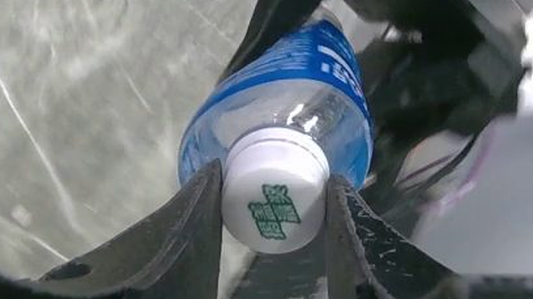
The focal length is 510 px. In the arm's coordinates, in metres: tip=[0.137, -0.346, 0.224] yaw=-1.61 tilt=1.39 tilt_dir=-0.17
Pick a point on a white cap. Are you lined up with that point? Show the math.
White cap: at (277, 171)
Going straight down, the gripper lands at: (279, 180)
Offset right in the picture ≈ -0.010 m
Offset up in the picture ≈ -0.004 m
Picture right, in the arm's axes = (cos(yaw), sin(yaw)) = (cos(-1.61), sin(-1.61)) = (-0.039, -0.999)
Picture up, in the arm's axes = (-sin(yaw), cos(yaw)) = (0.999, -0.039)
Move = offset right × picture right + offset up × picture up = -0.010 × (-0.039, -0.999) + (-0.004) × (0.999, -0.039) = (-0.004, 0.010) m
Goal = tip + move = (0.137, -0.346) + (-0.004, 0.010) = (0.133, -0.336) m
Distance to move = √((-0.004)² + 0.010²) = 0.011 m
Lined up (within 0.02 m)? 0.011 < 0.02, so yes
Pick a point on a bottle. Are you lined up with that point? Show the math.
Bottle: at (285, 123)
Going straight down, the gripper lands at: (279, 180)
Offset right in the picture ≈ -0.002 m
Offset up in the picture ≈ 0.016 m
Picture right, in the arm's axes = (cos(yaw), sin(yaw)) = (cos(-1.61), sin(-1.61)) = (-0.039, -0.999)
Picture up, in the arm's axes = (-sin(yaw), cos(yaw)) = (0.999, -0.039)
Move = offset right × picture right + offset up × picture up = -0.002 × (-0.039, -0.999) + 0.016 × (0.999, -0.039) = (0.016, 0.001) m
Goal = tip + move = (0.137, -0.346) + (0.016, 0.001) = (0.153, -0.345) m
Distance to move = √(0.016² + 0.001²) = 0.016 m
Lined up (within 0.02 m)? 0.016 < 0.02, so yes
